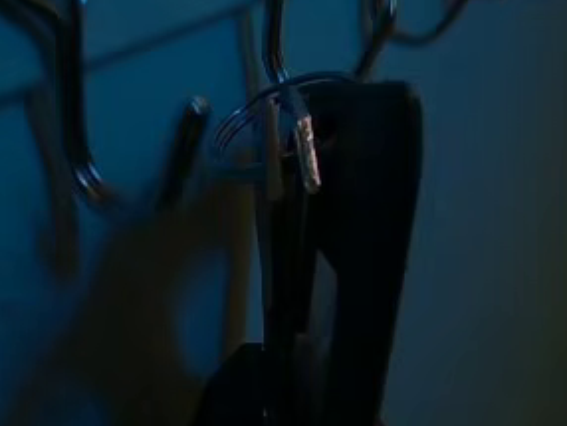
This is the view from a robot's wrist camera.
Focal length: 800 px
The spot at (284,42) appears at a camera distance of thirteen centimetres.
The spot at (169,377) has a depth from the camera of twelve centimetres.
The real-world distance between the spot at (284,42) and the spot at (96,62) is approximately four centimetres.
From the lens, the spot at (96,62) is about nine centimetres away.
